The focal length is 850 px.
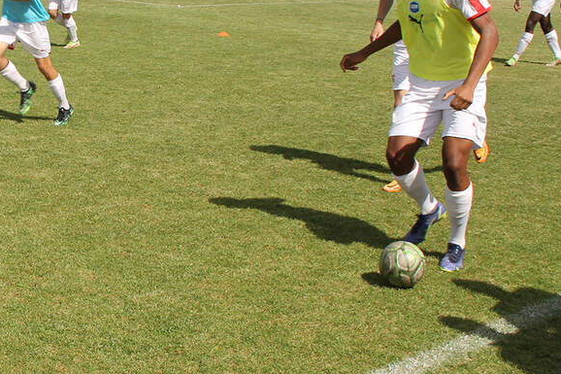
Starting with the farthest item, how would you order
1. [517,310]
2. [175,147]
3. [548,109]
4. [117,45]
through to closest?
1. [117,45]
2. [548,109]
3. [175,147]
4. [517,310]

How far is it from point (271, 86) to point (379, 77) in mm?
2138

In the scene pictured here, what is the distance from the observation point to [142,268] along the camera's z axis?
5586 millimetres

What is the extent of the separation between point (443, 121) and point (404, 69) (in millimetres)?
2918

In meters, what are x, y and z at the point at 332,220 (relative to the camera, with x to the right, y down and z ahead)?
(0.40, 0.25, 6.84)

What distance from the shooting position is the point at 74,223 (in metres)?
6.32

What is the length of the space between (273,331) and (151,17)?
16.2m

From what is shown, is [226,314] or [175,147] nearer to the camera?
[226,314]

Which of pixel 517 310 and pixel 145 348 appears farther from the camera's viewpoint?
pixel 517 310

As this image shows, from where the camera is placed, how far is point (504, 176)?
332 inches

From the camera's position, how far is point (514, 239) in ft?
22.0

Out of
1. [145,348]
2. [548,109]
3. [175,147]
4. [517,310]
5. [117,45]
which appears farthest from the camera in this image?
[117,45]

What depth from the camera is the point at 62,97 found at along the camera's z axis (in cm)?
949

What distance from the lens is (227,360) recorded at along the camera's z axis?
4.50m

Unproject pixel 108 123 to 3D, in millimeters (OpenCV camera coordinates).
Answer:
(-1966, -715, 9524)

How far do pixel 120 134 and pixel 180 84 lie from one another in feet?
10.0

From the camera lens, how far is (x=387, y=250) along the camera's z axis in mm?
5655

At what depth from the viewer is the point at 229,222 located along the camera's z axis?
6.57 metres

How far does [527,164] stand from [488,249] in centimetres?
276

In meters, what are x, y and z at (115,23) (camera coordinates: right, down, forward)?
(-3.67, -3.65, 18.52)

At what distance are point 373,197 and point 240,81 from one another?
539 cm

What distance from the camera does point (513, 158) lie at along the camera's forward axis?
9.13 m

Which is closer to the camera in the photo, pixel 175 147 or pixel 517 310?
pixel 517 310
